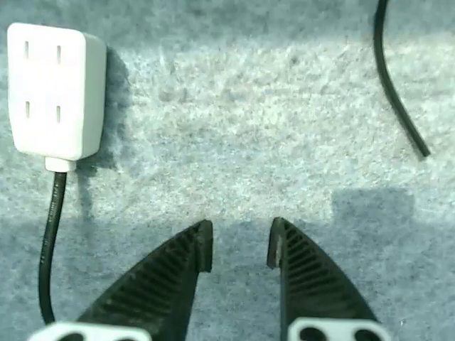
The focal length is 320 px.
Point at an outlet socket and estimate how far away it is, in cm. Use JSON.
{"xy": [55, 89], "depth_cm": 11.9}
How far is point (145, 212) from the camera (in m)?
0.154
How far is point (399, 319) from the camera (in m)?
0.171
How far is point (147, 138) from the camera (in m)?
0.143
